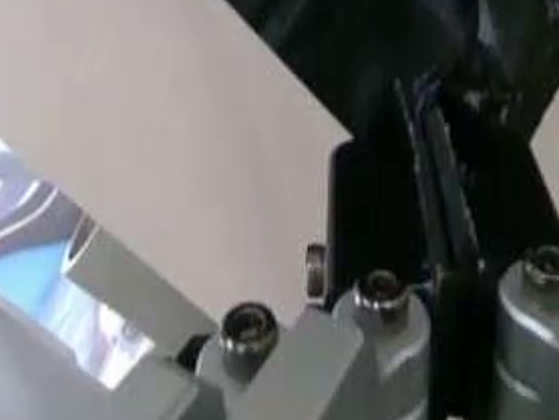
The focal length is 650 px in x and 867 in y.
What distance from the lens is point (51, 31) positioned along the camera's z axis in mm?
491

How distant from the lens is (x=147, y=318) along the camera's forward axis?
3.367 feet

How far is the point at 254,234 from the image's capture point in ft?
1.833

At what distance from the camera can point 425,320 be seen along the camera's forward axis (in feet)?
0.292

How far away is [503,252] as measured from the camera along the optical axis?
97 millimetres

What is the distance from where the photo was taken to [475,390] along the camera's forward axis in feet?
0.330

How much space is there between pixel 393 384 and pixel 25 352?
1.167 m

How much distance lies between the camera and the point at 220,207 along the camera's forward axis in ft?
1.808

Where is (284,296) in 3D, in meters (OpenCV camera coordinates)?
(0.006, 0.057, 0.601)

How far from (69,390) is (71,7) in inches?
31.99

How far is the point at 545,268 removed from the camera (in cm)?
9.0

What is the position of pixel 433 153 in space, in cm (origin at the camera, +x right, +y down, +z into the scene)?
(2.8, -0.8, 11.7)

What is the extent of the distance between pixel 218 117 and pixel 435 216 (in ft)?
1.293

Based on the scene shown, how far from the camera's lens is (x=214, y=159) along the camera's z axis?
0.518 meters

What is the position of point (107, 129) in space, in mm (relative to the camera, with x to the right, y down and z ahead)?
(-136, -50, 537)

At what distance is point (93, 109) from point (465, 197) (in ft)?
1.513
